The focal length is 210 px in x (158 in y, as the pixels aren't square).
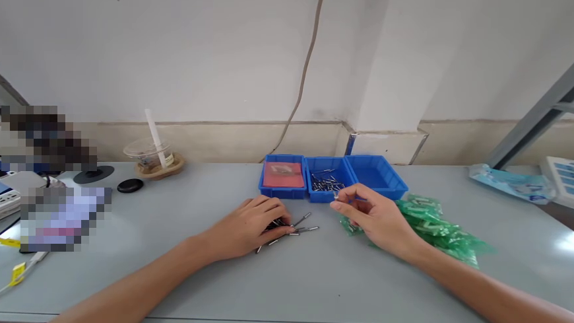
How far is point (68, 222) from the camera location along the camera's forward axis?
0.417m

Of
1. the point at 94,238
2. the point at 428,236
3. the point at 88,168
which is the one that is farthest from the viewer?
the point at 88,168

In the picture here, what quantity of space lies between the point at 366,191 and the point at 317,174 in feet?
0.634

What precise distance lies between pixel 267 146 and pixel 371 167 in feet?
1.000

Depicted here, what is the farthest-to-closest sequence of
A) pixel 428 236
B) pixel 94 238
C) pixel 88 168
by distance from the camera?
pixel 88 168 > pixel 94 238 > pixel 428 236

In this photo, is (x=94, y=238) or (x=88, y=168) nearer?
(x=94, y=238)

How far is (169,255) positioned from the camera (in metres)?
0.300

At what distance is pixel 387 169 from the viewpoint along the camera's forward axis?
1.635ft

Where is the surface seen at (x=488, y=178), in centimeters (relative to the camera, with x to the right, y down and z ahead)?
(46.2, 5.2, 49.5)

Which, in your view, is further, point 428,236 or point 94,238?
point 94,238

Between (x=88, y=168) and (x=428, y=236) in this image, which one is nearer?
(x=428, y=236)

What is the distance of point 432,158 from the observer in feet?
2.185

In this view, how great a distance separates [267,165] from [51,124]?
1.627 feet

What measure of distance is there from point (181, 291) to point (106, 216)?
1.000ft

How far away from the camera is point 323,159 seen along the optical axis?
0.532 m

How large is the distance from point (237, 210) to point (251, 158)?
34.5 cm

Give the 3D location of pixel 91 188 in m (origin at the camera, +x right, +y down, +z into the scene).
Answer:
(-0.432, 0.080, 0.461)

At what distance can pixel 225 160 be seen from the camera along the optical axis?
2.283ft

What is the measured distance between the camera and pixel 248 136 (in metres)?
0.614

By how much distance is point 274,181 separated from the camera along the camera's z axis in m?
0.431

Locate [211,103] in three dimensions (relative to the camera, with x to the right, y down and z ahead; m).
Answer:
(-0.205, -0.211, 0.546)

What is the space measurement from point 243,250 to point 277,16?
1.867 feet

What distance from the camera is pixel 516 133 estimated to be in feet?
1.574
